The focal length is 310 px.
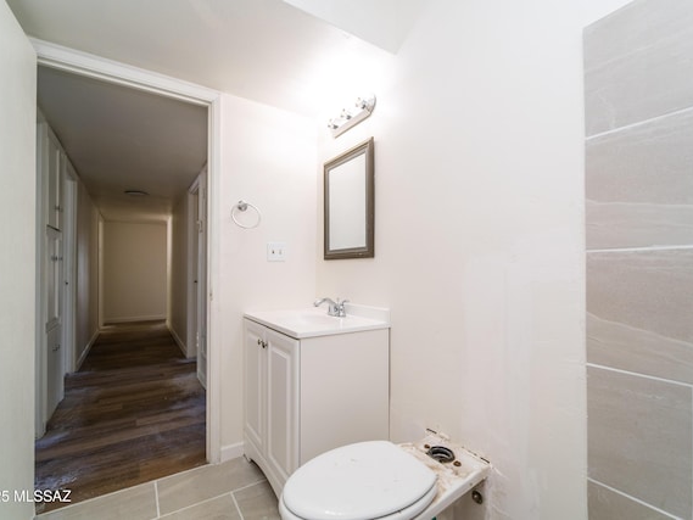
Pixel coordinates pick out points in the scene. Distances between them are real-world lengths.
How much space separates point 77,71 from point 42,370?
1.94 m

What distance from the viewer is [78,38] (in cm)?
142

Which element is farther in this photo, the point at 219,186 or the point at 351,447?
the point at 219,186

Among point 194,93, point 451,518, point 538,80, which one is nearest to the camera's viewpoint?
point 538,80

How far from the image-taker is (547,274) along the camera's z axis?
90cm

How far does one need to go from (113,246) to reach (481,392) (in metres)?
7.57

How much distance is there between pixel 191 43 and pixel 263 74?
1.15 ft

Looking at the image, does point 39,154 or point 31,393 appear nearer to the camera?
point 31,393

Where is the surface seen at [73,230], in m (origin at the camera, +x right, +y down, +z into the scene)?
(-2.80, -0.30, 3.27)

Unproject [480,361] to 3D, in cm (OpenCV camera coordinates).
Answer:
(48, 36, 109)

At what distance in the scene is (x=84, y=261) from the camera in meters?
4.01

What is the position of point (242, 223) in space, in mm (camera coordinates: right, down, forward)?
(-624, -222, 1897)

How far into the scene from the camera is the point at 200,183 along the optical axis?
10.8 feet

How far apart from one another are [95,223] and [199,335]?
11.5ft

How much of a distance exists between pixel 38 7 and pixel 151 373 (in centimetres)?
312

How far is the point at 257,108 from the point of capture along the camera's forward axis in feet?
6.37

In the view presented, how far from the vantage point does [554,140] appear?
0.89 m

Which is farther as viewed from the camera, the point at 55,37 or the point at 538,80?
the point at 55,37

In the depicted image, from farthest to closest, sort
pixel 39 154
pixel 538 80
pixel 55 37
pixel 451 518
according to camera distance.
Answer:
pixel 39 154 > pixel 55 37 > pixel 451 518 > pixel 538 80

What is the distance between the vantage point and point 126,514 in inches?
54.6

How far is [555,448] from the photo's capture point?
0.88 metres

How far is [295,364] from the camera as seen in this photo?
49.9 inches

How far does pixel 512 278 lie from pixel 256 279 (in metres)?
1.45
